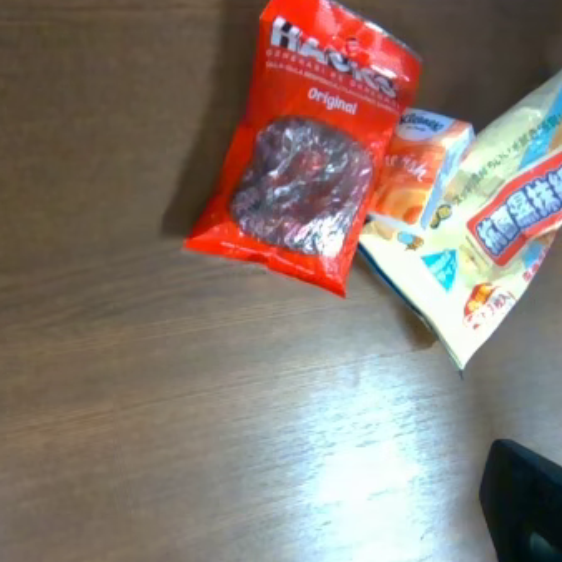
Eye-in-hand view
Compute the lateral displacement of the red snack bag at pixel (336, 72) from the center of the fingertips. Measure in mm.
68 mm to the right.
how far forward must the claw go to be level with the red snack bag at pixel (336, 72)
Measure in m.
0.265 m ahead.
